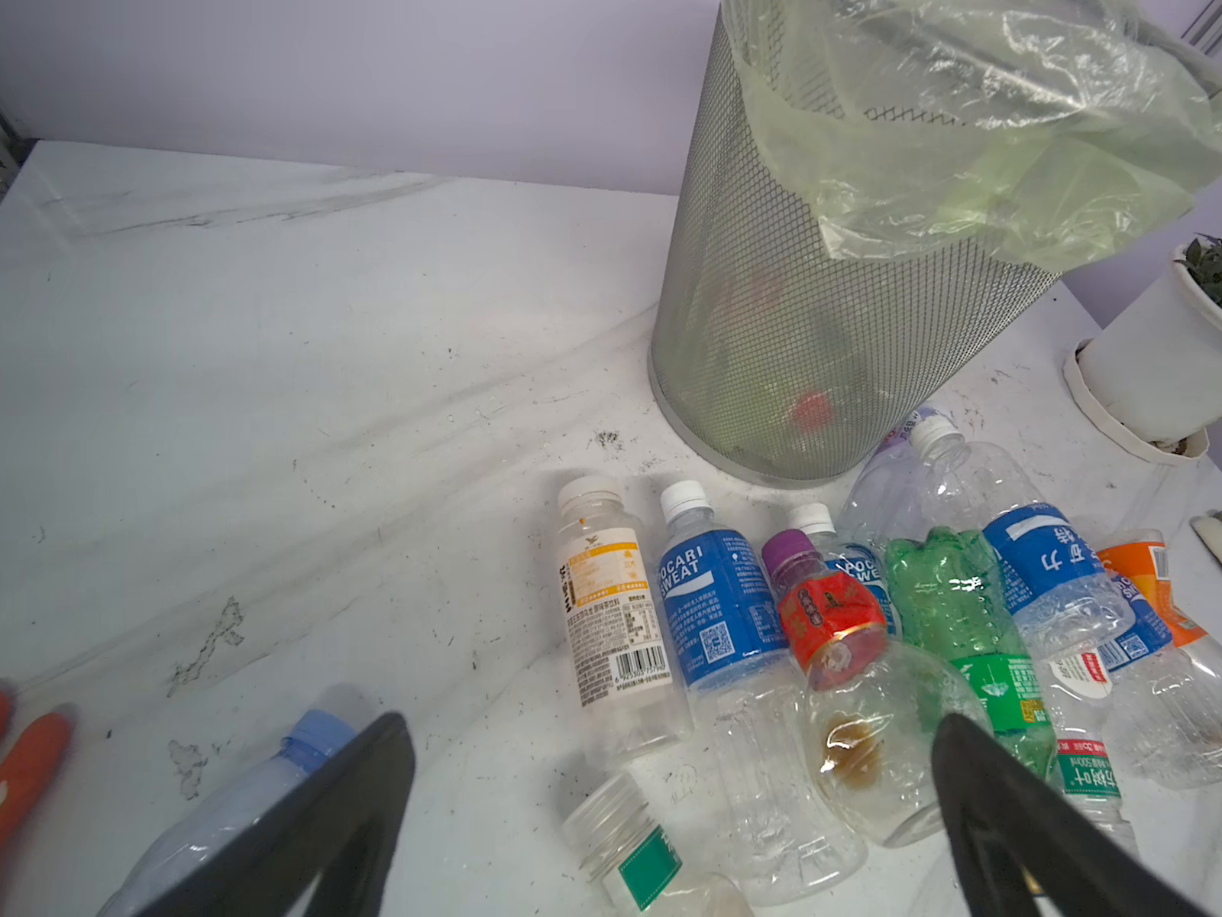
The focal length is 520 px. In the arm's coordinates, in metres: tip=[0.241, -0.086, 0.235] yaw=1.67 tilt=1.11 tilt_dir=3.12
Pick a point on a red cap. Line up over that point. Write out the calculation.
Red cap: pixel (813, 411)
Where the gripper would land: (575, 813)
Offset right in the image: about 0.125 m
Offset up in the image: about 0.201 m
Image right, in the arm's axes = (cos(yaw), sin(yaw)) = (cos(1.67), sin(1.67)) = (-0.099, 0.995)
Image up, in the arm's axes = (-sin(yaw), cos(yaw)) = (-0.995, -0.099)
Move = offset right * image right + offset up * image up = 0.125 * (-0.099, 0.995) + 0.201 * (-0.995, -0.099) = (-0.212, 0.104) m
Goal = tip + move = (0.241, -0.086) + (-0.212, 0.104) = (0.029, 0.018) m
Distance to move = sqrt((-0.212)^2 + 0.104^2) = 0.236 m
Lined up already (within 0.02 m)? 0.236 >= 0.02, so no
